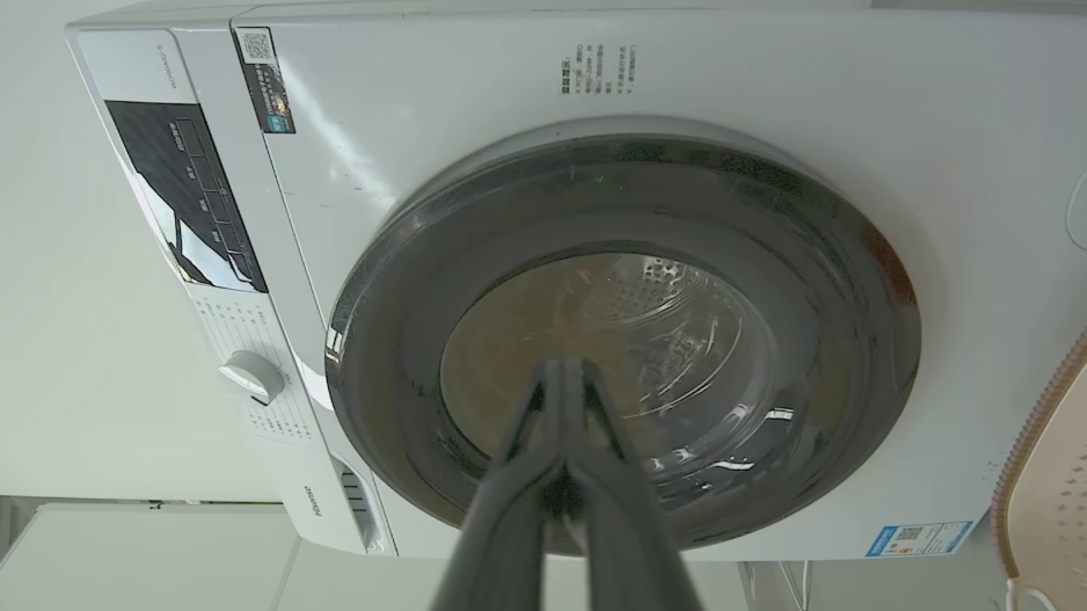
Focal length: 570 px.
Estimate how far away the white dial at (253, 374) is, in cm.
51.2
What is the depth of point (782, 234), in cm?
38.5
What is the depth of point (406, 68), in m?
0.362
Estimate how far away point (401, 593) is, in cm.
134.4
